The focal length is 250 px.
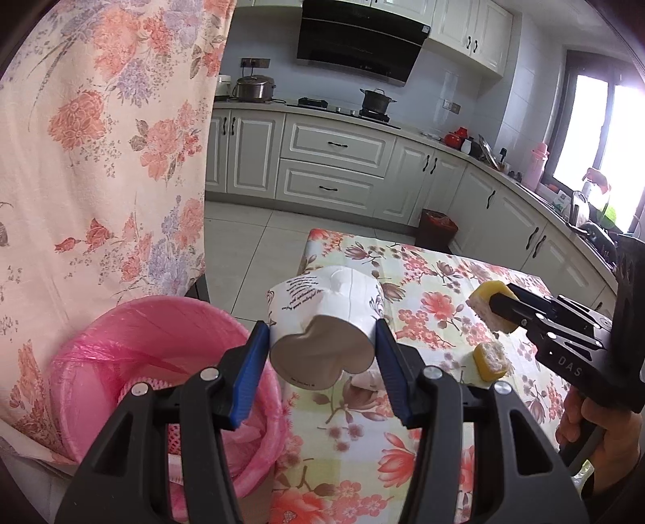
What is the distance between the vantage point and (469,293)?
0.48 metres

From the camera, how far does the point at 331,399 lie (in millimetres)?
268

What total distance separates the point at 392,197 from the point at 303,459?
175.5cm

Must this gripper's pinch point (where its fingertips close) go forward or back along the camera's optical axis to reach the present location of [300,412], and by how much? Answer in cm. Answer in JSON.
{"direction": "forward", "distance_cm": 11.9}

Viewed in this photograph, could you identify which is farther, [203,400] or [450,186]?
[450,186]

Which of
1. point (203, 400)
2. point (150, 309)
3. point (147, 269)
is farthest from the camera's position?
point (147, 269)

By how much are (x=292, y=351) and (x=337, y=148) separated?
1640mm

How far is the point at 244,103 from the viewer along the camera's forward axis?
132.8cm

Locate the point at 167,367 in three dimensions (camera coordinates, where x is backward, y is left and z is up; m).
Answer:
(-0.299, 0.230, -0.154)

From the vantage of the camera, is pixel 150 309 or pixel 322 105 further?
pixel 322 105

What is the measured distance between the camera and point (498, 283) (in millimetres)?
176

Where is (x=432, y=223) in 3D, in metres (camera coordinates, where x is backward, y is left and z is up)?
(-1.594, -0.774, 0.290)

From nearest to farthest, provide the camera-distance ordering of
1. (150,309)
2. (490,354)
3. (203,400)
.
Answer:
(203,400), (150,309), (490,354)

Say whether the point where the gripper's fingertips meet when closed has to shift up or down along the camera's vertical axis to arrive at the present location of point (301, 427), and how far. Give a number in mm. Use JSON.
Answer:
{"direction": "down", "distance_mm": 146}

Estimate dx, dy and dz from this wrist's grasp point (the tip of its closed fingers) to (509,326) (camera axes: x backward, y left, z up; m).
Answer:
(-0.034, -0.163, -0.018)

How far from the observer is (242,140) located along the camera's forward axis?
149.2 cm

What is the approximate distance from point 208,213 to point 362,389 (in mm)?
1733

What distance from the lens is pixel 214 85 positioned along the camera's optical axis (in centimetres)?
41.1

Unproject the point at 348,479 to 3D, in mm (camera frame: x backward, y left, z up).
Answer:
(-193, -30, -229)

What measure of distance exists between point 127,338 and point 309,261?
33.3 cm

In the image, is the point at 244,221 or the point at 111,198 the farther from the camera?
the point at 244,221

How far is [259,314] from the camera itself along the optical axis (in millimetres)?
1094

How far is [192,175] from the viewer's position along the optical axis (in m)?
0.48

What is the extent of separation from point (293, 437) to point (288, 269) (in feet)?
3.82

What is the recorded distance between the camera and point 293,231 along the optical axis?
1667 millimetres

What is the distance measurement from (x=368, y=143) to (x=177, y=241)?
4.629 feet

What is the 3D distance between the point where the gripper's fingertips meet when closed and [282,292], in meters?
0.03
